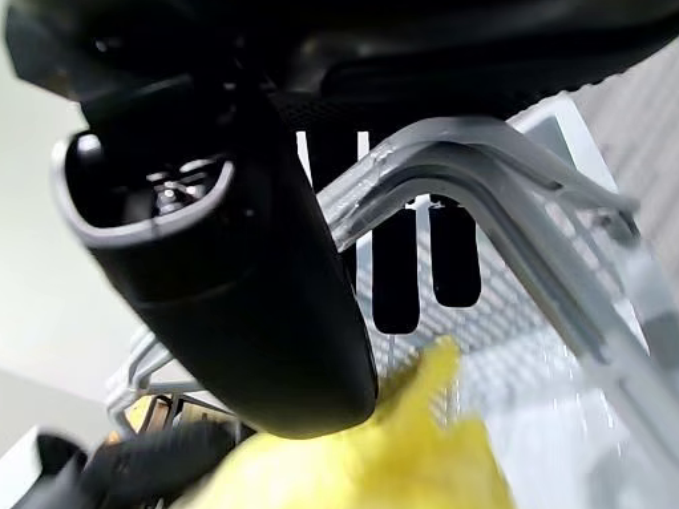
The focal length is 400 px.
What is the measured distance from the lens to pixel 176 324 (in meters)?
0.06

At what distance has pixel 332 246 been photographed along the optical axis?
74 millimetres

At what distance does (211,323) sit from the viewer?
0.208ft

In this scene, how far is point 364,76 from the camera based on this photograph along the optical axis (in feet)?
0.20

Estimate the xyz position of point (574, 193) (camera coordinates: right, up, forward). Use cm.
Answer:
(6.3, 1.6, 10.4)

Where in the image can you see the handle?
(471, 174)

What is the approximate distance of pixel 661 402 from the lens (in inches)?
3.57

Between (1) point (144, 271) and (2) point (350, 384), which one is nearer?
(1) point (144, 271)

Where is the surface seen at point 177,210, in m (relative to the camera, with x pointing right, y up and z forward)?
(-0.021, 0.006, 0.055)

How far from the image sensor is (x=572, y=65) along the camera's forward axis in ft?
0.20

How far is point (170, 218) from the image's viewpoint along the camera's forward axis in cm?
5.4

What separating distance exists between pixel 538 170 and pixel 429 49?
40mm

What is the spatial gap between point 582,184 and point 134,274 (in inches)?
4.16

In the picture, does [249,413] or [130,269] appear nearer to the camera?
[130,269]

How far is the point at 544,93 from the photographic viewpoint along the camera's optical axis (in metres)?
0.07

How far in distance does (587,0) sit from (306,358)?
0.07 metres
